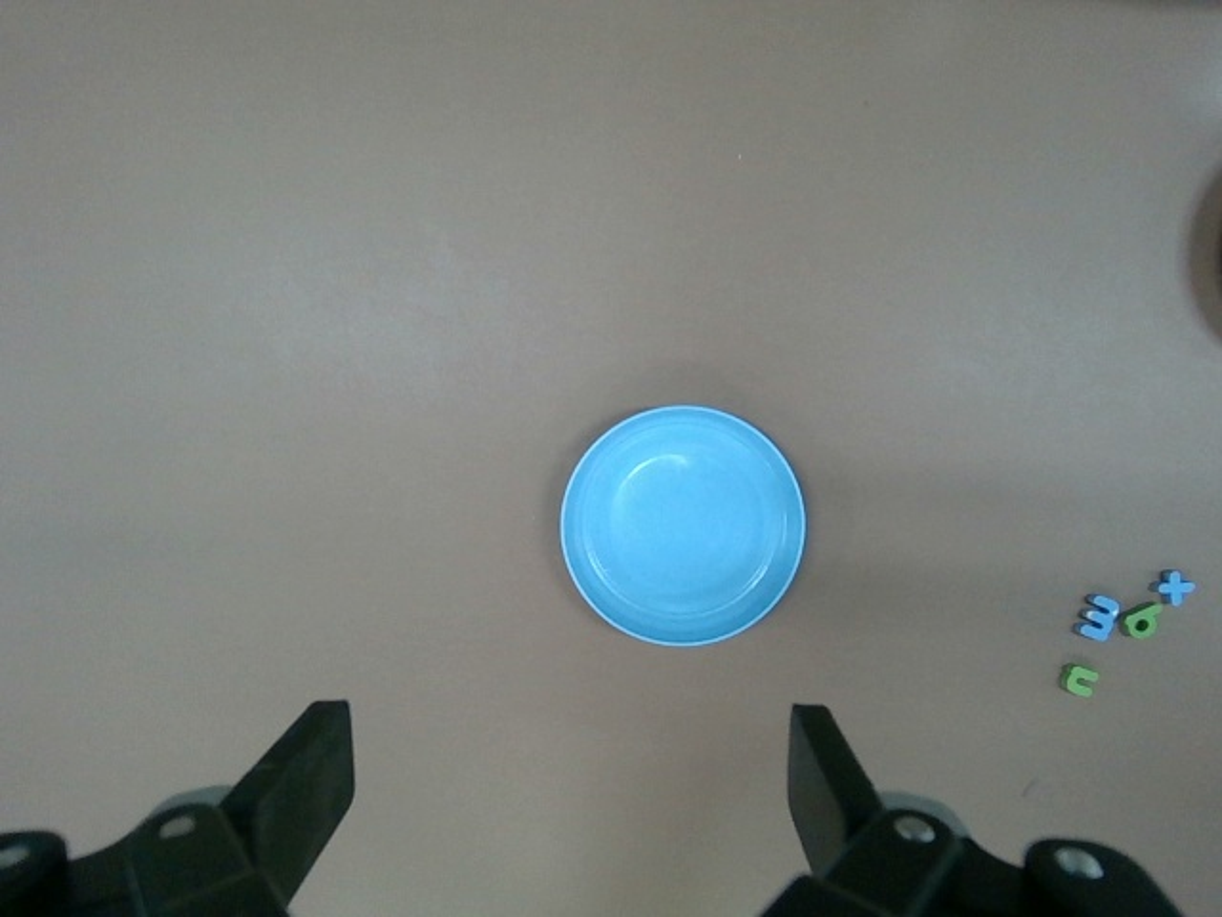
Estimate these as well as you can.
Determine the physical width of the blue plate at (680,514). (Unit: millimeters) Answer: 198 millimeters
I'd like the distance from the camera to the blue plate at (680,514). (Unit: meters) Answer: It's roughly 0.627 meters from the lens.
